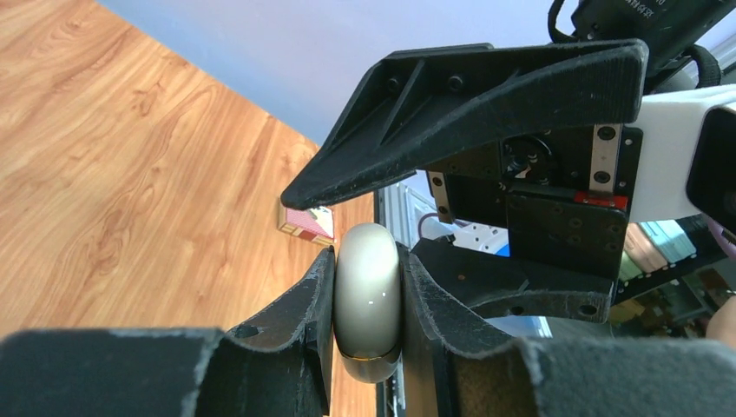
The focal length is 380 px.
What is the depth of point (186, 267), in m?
0.435
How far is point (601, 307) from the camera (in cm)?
17.1
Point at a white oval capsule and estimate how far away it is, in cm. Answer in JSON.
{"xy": [366, 304], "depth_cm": 11.5}
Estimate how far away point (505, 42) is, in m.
0.695
